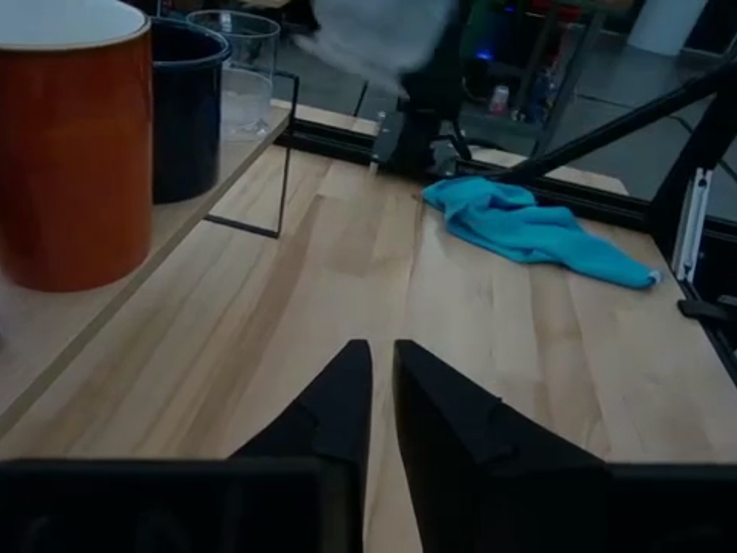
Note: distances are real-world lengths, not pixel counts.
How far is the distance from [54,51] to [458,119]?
0.63 meters

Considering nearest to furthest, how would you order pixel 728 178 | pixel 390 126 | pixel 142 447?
1. pixel 142 447
2. pixel 390 126
3. pixel 728 178

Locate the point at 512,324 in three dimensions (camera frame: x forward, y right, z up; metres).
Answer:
(0.528, 0.149, -0.051)

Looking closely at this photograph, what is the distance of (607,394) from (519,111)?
10.695ft

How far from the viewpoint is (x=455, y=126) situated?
75.3cm

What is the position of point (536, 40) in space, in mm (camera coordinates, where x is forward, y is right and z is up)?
(3411, 1127, 1586)

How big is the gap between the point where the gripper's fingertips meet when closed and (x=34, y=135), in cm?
16.5

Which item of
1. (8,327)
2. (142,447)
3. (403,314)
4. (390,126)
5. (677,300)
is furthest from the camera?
(390,126)

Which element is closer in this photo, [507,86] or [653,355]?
[653,355]

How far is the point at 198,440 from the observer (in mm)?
350

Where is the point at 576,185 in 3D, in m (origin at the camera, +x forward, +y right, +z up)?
(0.808, 0.329, 0.145)

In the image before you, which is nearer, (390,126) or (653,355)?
(653,355)

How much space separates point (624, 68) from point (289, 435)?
19.239 ft

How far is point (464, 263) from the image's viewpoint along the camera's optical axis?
601 millimetres

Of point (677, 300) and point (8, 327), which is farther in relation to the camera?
point (677, 300)

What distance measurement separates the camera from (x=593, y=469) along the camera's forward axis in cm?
4.0

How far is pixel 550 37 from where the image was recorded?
3.44m

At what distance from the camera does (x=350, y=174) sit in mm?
731

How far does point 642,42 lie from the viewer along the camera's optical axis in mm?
5156

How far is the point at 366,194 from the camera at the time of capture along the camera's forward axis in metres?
0.69

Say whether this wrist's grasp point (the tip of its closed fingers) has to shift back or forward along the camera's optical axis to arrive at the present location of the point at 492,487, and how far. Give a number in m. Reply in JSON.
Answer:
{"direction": "back", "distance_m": 0.053}

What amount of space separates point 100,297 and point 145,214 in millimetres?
48

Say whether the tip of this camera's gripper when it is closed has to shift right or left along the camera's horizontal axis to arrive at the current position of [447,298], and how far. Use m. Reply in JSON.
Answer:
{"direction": "right", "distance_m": 0.081}

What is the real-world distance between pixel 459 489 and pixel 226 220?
0.55 meters

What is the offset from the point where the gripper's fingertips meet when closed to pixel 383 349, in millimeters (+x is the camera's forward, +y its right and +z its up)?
(351, 9, -47)

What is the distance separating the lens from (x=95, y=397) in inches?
14.08

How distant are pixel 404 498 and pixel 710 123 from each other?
25.27 inches
